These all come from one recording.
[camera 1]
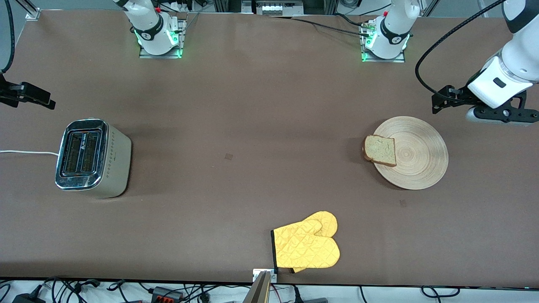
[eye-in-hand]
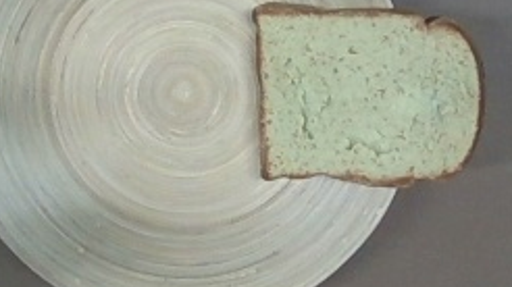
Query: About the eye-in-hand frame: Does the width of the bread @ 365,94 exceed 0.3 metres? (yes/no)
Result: No.
